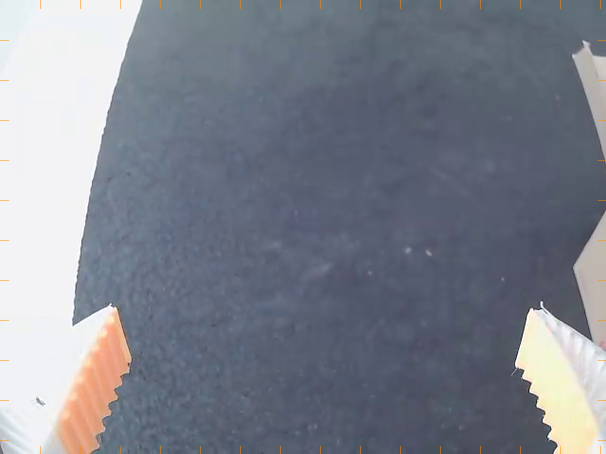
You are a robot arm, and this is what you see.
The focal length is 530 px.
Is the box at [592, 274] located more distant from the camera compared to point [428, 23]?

nope

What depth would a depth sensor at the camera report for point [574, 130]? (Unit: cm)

46.8

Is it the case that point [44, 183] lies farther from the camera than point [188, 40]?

nope

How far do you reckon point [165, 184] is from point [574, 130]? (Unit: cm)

40.7

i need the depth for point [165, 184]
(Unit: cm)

46.4

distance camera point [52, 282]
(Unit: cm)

42.6

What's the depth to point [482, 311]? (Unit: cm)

37.7

